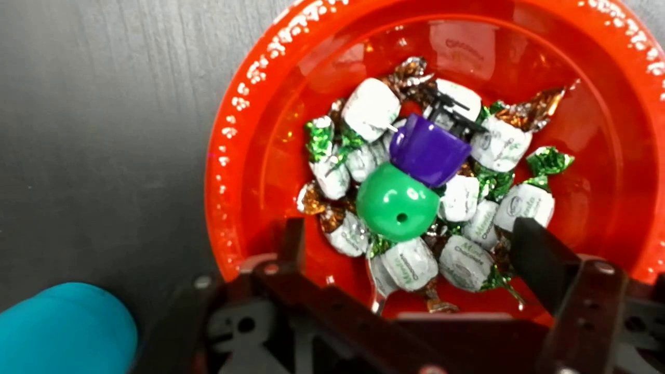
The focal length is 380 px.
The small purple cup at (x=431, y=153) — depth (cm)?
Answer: about 14.5cm
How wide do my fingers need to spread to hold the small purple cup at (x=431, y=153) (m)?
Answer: about 0.029m
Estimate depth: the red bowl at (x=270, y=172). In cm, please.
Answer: about 15.4cm
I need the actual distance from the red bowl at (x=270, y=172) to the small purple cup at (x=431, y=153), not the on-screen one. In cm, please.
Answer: about 6.4cm
